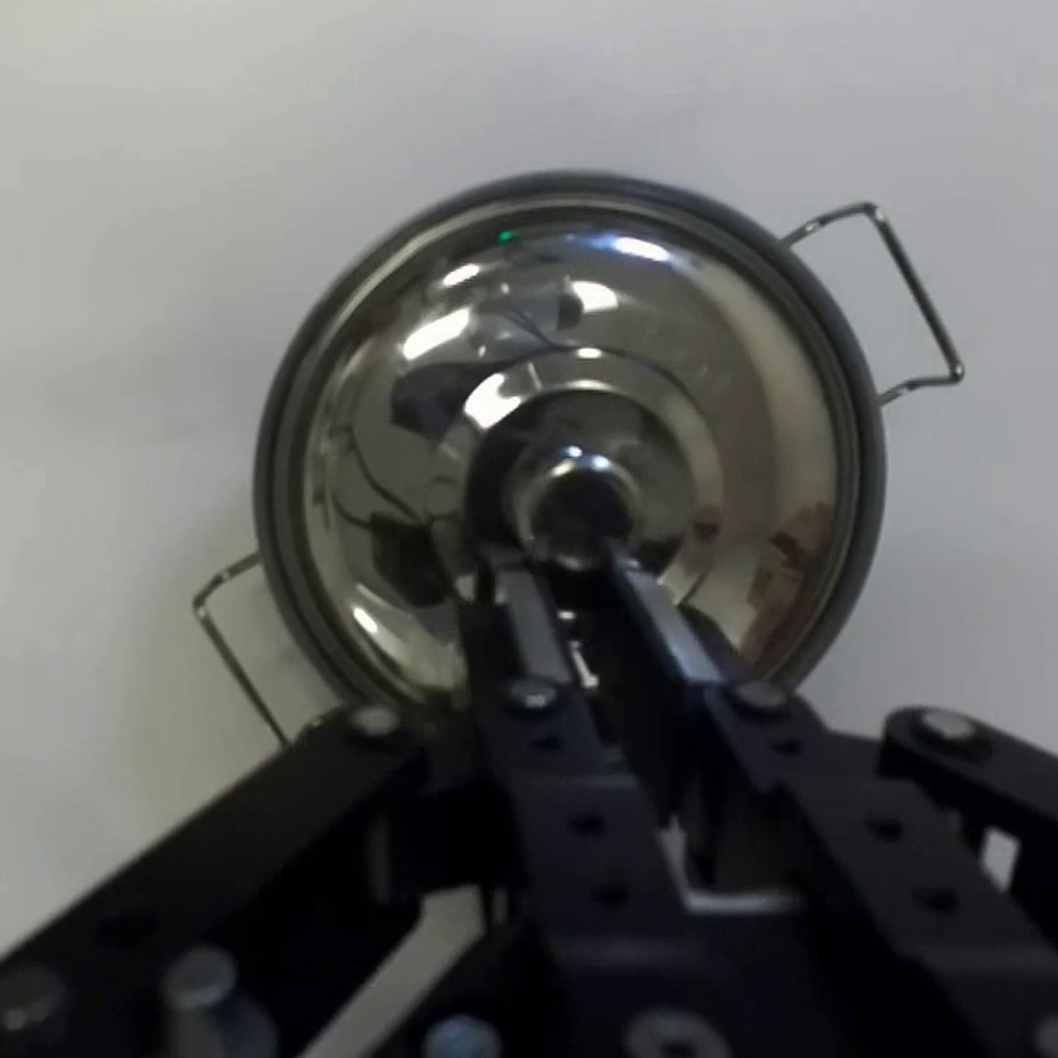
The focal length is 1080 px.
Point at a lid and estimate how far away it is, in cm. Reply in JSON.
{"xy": [571, 376], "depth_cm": 17.1}
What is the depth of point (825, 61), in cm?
19.9
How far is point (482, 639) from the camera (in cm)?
15.4
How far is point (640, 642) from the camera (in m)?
0.151
